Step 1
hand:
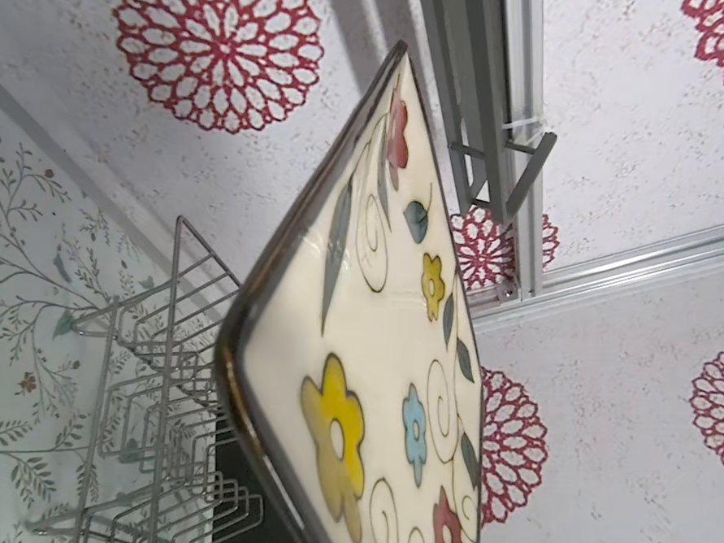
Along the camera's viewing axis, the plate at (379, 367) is 183 millimeters out.
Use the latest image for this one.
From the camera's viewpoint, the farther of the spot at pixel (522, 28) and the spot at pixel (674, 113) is the spot at pixel (674, 113).
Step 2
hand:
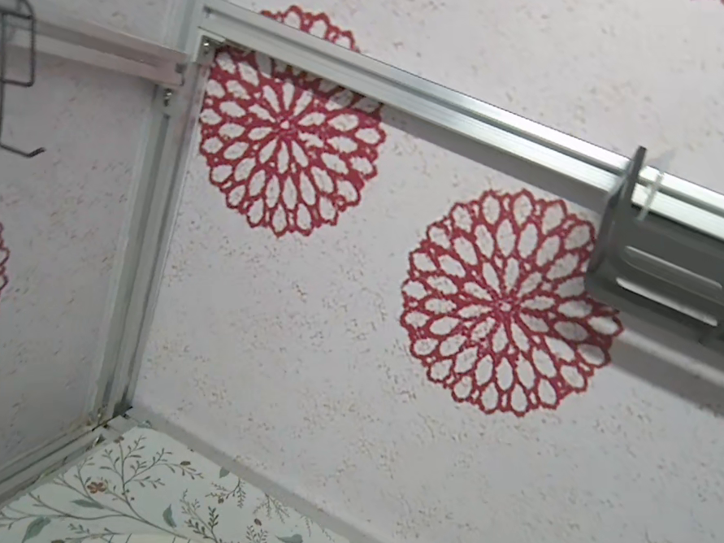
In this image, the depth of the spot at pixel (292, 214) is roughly 579 millimeters.
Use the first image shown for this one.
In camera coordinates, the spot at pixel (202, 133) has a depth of 547 millimeters.
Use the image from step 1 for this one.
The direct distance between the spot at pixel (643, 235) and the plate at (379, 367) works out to 676 millimeters.
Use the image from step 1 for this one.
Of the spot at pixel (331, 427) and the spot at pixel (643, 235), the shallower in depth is the spot at pixel (331, 427).
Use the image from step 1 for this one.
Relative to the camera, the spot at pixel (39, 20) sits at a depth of 445 millimeters.
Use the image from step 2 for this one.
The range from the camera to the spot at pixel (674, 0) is 444 millimeters.
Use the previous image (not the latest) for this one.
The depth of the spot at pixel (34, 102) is 490 millimeters.
